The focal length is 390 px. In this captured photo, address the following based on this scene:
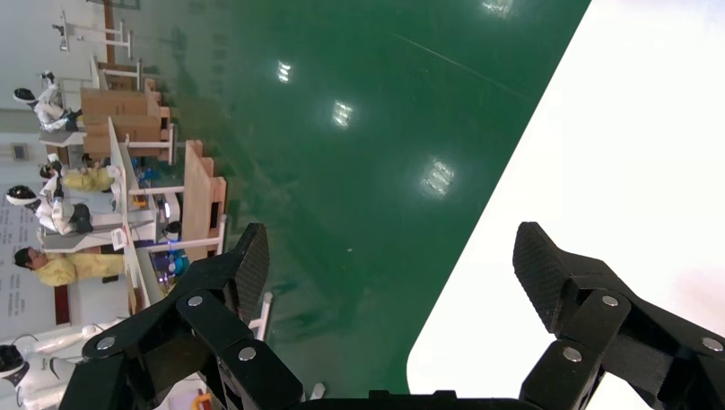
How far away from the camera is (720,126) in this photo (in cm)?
19.9

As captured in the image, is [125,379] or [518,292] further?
[518,292]

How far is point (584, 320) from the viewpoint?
9.4 cm

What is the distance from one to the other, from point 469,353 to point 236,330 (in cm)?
30.0

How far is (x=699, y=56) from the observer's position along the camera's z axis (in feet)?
0.671

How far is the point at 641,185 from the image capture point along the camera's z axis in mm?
229

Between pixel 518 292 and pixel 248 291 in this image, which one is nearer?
pixel 248 291

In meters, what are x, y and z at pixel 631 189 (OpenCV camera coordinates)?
(0.164, -0.009, 0.233)

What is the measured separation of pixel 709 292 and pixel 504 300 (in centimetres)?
13.0

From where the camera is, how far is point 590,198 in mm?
252

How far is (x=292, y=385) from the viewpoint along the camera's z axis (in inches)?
3.07

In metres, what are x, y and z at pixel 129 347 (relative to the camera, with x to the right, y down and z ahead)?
(-0.054, 0.033, 0.090)

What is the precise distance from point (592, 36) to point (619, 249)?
0.448 feet

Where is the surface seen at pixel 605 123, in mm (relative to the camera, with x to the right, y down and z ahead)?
(153, -52, 243)

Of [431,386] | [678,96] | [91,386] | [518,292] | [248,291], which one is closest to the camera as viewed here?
[91,386]

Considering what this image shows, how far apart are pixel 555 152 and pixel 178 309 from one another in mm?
256

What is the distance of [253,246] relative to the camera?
0.141 metres

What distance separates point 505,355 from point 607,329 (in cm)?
25.0

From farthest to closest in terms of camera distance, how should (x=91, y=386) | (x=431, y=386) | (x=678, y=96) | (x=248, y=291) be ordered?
(x=431, y=386)
(x=678, y=96)
(x=248, y=291)
(x=91, y=386)

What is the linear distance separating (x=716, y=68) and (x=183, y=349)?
0.274m

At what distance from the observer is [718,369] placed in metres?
0.082

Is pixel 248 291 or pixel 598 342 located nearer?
pixel 598 342

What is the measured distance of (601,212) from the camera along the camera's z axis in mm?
247
